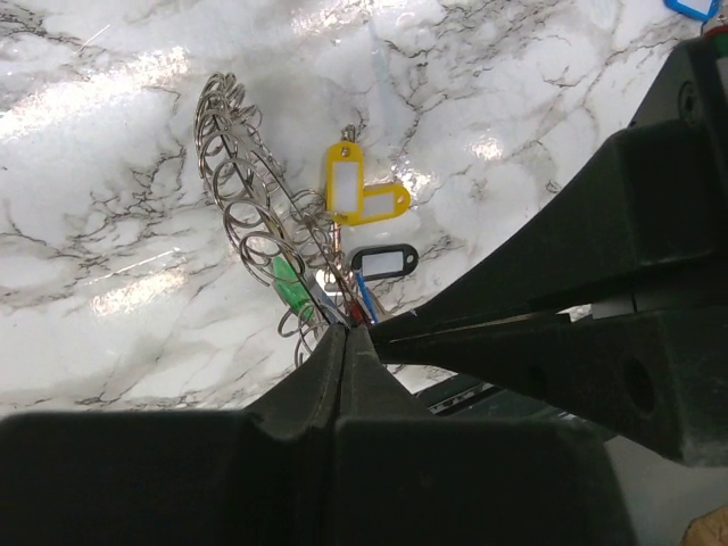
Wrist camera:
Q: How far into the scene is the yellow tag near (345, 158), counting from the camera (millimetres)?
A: 266mm
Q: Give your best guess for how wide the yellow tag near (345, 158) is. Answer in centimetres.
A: 2.2cm
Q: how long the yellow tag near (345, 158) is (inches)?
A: 1.9in
